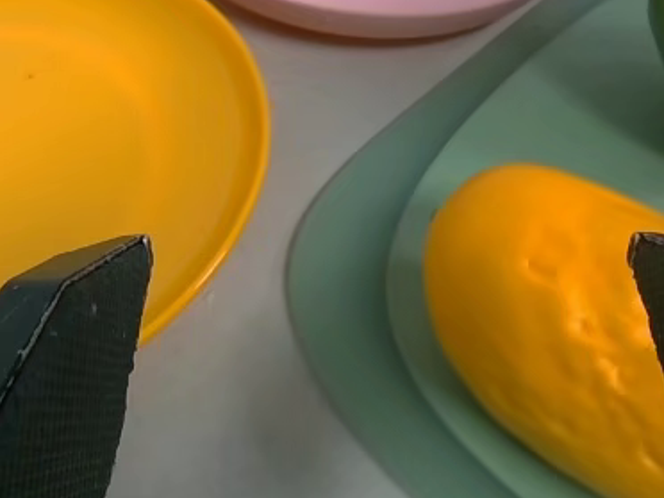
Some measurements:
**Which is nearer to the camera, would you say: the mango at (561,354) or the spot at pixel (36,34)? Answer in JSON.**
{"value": "mango at (561,354)"}

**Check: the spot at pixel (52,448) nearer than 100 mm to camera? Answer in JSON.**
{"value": true}

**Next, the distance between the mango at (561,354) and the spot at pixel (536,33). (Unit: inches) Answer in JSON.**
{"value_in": 7}

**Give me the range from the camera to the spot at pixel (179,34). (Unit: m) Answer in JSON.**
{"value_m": 0.24}

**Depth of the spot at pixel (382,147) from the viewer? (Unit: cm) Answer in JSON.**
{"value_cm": 22}

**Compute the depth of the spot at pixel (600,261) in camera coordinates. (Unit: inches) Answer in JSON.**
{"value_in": 6}

